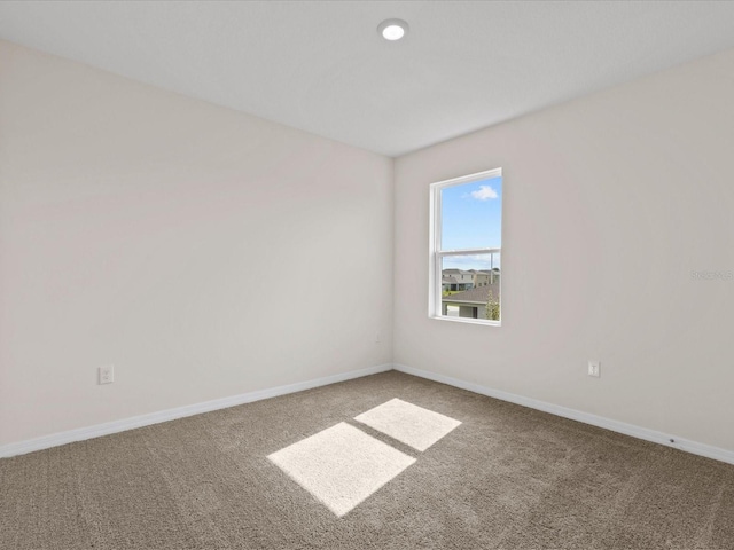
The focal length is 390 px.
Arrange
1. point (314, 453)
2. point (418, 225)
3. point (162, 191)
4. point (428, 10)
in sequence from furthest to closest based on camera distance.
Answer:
point (418, 225) → point (162, 191) → point (314, 453) → point (428, 10)

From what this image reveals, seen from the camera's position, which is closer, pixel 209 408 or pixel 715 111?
pixel 715 111

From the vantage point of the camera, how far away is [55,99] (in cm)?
252

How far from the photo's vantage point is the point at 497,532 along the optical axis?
171 cm

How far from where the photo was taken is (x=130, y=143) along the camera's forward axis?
2.80 m

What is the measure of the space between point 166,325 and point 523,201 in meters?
3.10

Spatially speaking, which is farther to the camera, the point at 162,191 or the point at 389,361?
the point at 389,361

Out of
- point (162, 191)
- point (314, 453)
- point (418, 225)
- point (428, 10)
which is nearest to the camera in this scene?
point (428, 10)

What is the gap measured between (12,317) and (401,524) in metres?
2.56

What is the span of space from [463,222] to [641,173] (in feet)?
5.26

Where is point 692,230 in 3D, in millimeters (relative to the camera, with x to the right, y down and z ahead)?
(2101, -285, 2516)

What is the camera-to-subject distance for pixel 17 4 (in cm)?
205

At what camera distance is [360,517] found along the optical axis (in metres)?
1.82

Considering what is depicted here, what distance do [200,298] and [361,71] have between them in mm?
2108

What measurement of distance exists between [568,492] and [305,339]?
2.49 metres

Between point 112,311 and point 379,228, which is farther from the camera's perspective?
point 379,228

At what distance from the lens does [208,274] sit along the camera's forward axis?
125 inches

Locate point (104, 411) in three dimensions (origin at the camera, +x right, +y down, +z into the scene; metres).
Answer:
(-1.82, 0.95, 2.70)

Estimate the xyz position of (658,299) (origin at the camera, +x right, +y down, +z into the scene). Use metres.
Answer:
(1.99, 0.17, 2.65)

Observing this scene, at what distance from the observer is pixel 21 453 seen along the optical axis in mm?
2391

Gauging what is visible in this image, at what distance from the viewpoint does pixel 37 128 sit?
8.08 feet

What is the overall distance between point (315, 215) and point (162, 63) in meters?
1.75

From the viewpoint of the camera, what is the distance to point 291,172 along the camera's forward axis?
3.70 metres
